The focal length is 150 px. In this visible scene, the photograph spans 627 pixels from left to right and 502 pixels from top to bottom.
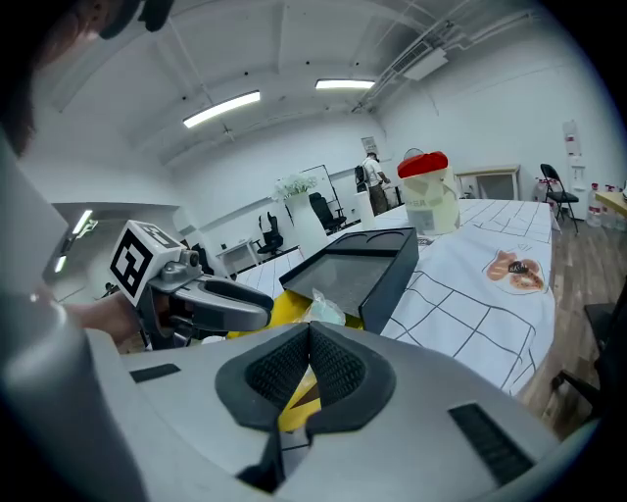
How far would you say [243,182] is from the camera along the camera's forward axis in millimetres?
3071

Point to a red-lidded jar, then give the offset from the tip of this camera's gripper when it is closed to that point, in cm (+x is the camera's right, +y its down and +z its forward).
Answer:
(427,191), offset (33.4, -21.4, 23.9)

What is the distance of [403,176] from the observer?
401 millimetres

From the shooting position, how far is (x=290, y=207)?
42.4 cm

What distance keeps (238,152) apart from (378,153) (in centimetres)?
371.1

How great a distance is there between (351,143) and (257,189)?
2.723 m

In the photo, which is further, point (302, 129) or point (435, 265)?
point (302, 129)

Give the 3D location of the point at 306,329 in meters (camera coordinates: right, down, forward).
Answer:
(-0.005, 0.059, 0.100)

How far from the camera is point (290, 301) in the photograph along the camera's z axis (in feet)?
1.032

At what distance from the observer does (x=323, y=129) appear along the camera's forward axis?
3189 millimetres

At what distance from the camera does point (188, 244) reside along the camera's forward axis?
300.5cm

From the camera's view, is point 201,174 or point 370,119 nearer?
point 201,174

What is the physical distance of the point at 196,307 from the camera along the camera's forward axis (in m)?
0.119

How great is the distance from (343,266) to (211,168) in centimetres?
401.1

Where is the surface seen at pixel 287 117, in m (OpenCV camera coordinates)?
(-0.600, -3.087, 2.788)

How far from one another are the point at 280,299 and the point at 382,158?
15.653 ft

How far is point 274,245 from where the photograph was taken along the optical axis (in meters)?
3.279

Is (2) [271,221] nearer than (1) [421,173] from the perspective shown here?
No
